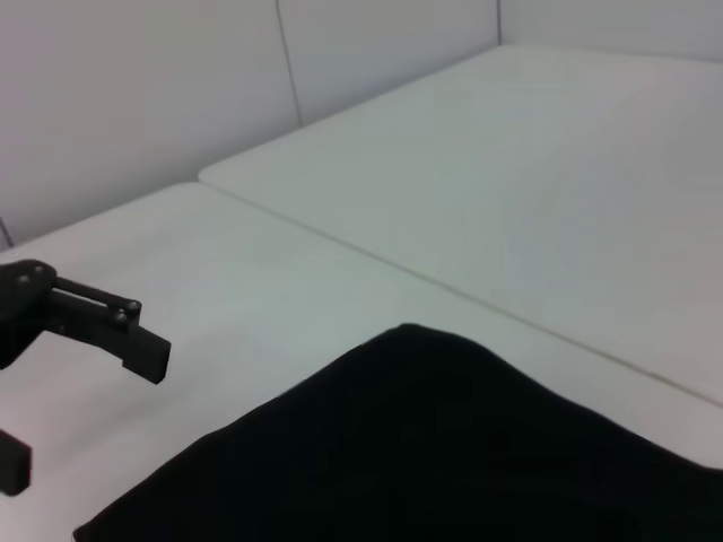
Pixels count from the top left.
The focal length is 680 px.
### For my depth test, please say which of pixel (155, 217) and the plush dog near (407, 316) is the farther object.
no plush dog visible

